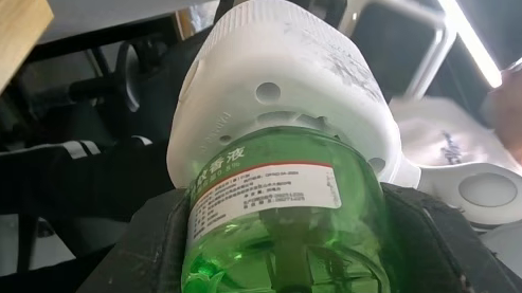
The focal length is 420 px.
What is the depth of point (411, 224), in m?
0.076
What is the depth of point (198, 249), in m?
0.071
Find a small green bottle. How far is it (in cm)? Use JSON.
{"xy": [293, 263], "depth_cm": 7.0}
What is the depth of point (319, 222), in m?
0.069
